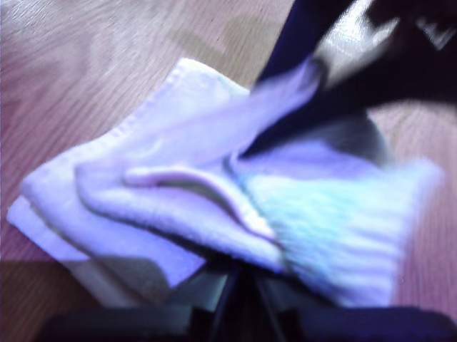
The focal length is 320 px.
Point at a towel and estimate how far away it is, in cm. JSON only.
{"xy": [166, 190], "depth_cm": 13.0}
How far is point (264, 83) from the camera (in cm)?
12.3
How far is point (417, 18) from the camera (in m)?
0.110
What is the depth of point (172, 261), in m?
0.119
